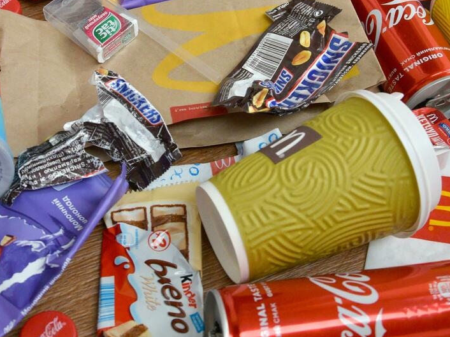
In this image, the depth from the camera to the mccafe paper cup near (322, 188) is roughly 47 centimeters.
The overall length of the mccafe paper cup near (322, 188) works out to 13 centimeters.
